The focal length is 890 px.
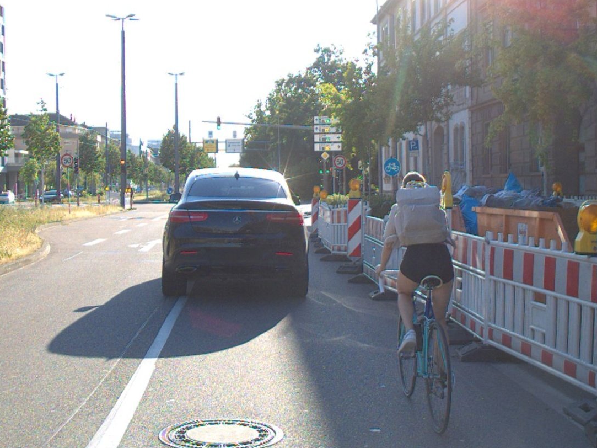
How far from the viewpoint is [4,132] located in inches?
1423

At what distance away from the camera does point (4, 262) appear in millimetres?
15592

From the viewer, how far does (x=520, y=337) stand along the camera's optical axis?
758 cm

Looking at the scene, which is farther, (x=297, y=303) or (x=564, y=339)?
(x=297, y=303)

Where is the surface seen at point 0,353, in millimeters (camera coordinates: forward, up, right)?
(8017, -1106, -2675)

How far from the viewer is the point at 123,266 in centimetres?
1661

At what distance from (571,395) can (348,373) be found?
182cm

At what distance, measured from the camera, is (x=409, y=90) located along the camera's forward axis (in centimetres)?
2974

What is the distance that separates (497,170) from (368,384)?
27.6 m

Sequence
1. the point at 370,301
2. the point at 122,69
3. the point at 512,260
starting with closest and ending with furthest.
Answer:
the point at 512,260, the point at 370,301, the point at 122,69

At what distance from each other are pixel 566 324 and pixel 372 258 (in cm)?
731

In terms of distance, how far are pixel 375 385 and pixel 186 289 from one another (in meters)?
5.83

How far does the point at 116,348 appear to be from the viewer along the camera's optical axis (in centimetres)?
835

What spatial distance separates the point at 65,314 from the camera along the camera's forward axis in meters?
10.4

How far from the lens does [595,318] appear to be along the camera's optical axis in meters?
5.96

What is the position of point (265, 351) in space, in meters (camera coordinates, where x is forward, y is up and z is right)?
(8.32, -1.12, -0.30)

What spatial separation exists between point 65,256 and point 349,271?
6469 mm

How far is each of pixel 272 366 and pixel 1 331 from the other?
3161 mm

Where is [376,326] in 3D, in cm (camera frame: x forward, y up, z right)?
(986, -107, 85)

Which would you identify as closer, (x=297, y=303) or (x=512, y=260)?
(x=512, y=260)

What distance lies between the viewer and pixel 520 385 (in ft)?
23.6

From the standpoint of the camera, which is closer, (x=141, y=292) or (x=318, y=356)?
(x=318, y=356)

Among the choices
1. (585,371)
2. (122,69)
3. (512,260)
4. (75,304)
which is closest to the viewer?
(585,371)
